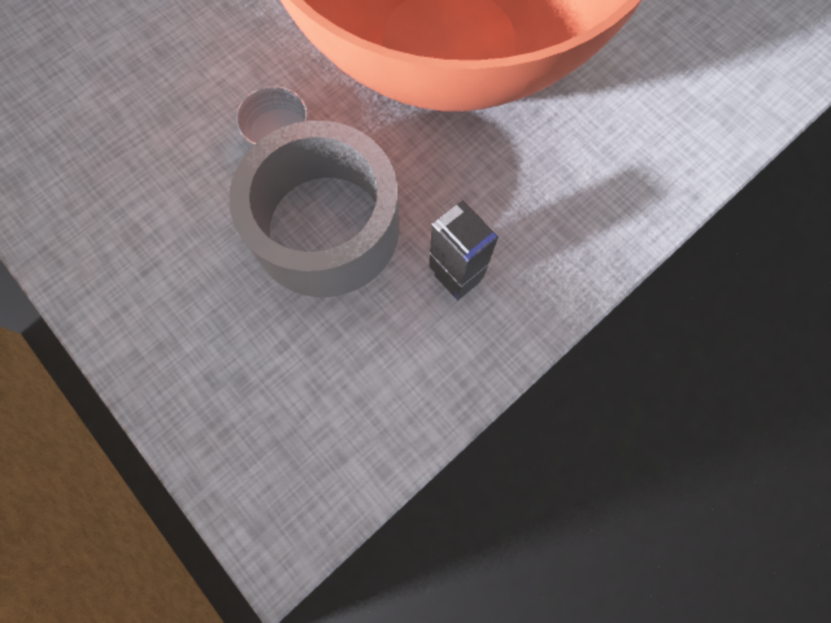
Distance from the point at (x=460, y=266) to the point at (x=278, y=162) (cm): 13.7
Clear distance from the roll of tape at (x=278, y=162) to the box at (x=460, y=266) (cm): 2.6
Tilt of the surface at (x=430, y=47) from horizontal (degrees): 0
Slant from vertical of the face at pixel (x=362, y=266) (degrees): 0
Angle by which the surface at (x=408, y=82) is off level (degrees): 77
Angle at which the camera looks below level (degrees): 73
